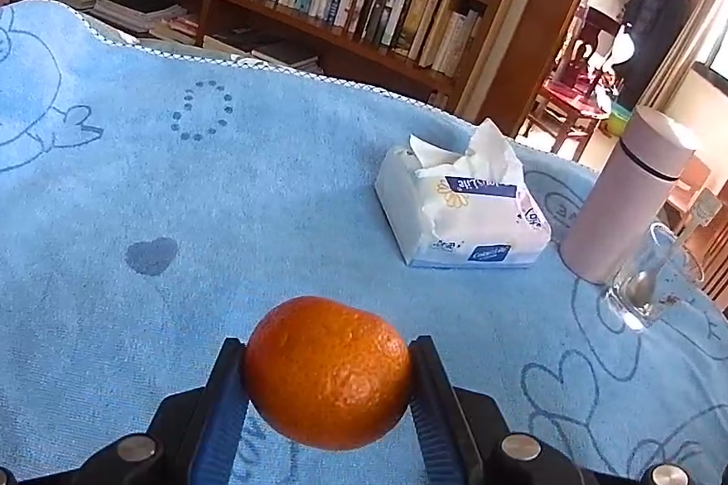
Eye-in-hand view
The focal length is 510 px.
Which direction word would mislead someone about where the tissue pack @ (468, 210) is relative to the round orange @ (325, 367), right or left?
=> left
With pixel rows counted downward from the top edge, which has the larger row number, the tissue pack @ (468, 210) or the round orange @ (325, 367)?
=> the round orange
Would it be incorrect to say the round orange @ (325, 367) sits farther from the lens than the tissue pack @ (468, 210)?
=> yes
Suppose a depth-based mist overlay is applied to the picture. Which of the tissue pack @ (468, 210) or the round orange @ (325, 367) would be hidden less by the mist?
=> the round orange
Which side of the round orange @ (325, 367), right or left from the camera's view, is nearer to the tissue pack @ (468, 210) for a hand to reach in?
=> right
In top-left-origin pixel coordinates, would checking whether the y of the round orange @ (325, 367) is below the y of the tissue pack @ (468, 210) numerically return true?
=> no
